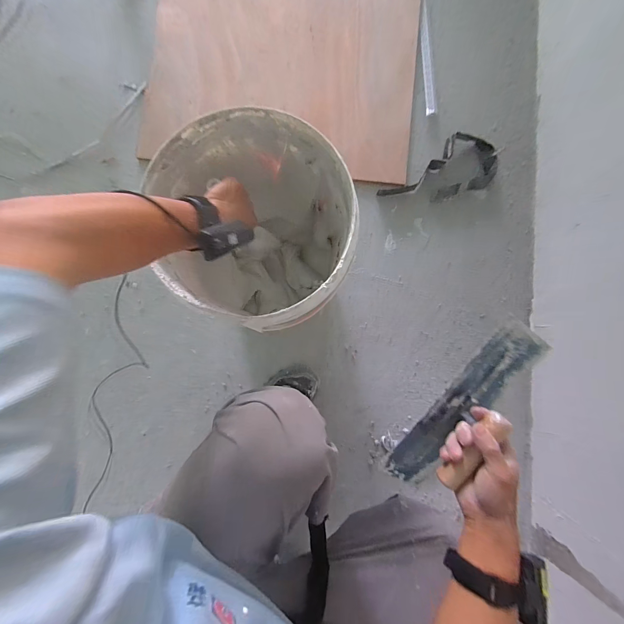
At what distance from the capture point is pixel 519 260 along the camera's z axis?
0.781 meters

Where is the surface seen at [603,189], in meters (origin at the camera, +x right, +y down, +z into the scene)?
(0.598, -0.250, 0.611)

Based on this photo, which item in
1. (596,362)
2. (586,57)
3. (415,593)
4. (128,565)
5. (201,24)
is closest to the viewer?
(128,565)

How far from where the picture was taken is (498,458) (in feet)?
1.170

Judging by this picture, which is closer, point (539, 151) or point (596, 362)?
point (596, 362)

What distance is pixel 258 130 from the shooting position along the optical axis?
1.473ft

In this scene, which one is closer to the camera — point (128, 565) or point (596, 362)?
point (128, 565)

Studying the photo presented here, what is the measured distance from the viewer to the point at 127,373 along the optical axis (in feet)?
2.410

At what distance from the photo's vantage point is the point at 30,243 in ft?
0.634

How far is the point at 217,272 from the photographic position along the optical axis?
22.71 inches

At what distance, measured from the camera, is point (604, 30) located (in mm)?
633

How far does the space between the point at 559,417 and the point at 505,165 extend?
646 mm

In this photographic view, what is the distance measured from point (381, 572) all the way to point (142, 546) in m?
0.424

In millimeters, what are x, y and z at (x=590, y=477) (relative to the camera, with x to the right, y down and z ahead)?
(531, 315, 569)

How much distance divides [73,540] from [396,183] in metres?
0.836

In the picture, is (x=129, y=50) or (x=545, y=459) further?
(x=129, y=50)

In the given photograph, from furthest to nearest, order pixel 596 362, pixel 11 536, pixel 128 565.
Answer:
pixel 596 362
pixel 128 565
pixel 11 536

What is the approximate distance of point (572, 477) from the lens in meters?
0.605

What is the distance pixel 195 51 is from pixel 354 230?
79.3cm

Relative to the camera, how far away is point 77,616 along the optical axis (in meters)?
0.119

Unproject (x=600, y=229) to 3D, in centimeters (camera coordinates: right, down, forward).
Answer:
(58.6, -16.8, 60.7)

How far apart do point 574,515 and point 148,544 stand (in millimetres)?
790

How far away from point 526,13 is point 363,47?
1.607 feet
